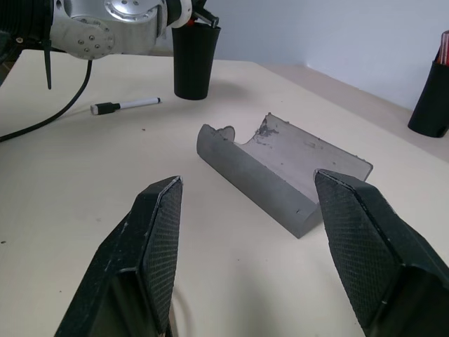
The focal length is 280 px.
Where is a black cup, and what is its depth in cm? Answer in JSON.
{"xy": [195, 73], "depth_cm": 44.9}
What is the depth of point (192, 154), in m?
0.322
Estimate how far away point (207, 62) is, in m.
0.455
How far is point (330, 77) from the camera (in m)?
0.789
